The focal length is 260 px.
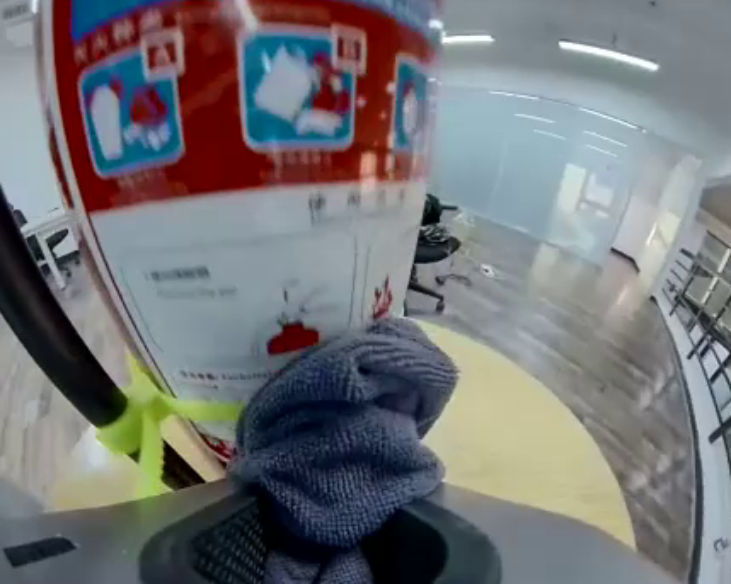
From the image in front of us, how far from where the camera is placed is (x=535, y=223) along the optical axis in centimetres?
435.7

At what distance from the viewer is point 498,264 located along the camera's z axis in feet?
9.395

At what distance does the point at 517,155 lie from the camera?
165.83 inches

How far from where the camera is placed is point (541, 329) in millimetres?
1824

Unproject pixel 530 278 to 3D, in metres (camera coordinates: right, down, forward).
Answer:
(1.800, -0.198, 2.677)

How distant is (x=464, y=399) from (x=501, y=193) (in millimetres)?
5300

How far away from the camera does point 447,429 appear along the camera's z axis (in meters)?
0.258

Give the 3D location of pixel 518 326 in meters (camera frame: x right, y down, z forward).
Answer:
(1.146, 0.216, 1.817)

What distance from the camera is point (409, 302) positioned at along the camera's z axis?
1878mm

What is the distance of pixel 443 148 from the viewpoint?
5.029 meters

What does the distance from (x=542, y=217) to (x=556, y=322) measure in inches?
124.68

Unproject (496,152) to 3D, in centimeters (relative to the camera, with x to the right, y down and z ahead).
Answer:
(239.9, -257.1, 441.7)

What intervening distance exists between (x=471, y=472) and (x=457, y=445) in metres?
0.032

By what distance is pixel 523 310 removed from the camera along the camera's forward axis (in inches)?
80.13

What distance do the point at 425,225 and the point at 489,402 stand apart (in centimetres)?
138.8

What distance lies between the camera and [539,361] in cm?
148.9

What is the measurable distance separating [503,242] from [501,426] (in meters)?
4.035

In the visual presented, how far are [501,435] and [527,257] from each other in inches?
146.03
